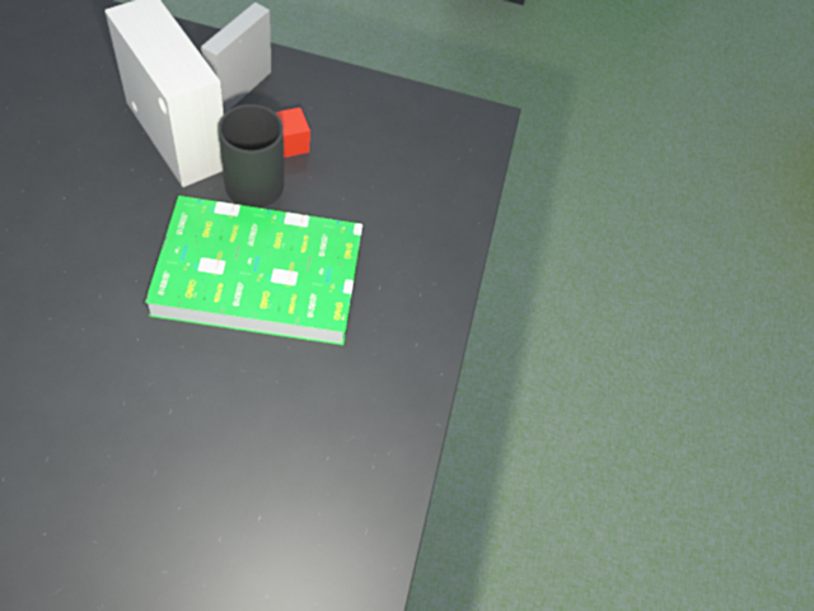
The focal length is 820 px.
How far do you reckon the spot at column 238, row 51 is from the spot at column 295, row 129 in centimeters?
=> 12.8 centimeters
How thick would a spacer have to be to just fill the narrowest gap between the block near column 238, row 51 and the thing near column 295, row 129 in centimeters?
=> 7.3 centimeters
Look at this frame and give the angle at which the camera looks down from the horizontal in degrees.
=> 59°
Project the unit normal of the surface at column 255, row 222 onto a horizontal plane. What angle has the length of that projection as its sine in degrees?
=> 0°
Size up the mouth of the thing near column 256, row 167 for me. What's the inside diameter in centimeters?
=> 7.1 centimeters
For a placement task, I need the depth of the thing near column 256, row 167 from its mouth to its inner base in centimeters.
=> 10.4 centimeters
